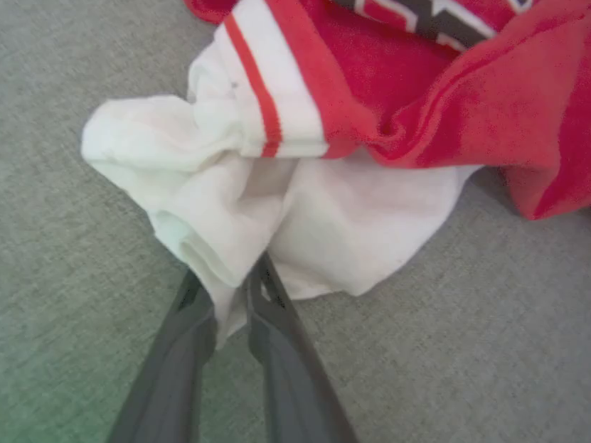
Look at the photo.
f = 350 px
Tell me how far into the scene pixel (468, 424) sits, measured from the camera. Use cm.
10.8
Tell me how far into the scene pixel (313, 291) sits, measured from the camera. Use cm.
10.1
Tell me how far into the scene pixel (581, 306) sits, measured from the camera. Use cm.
13.6
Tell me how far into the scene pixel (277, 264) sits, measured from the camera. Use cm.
10.3
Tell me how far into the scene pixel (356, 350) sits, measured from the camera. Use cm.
10.2
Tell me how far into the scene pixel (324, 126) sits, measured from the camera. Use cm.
8.0
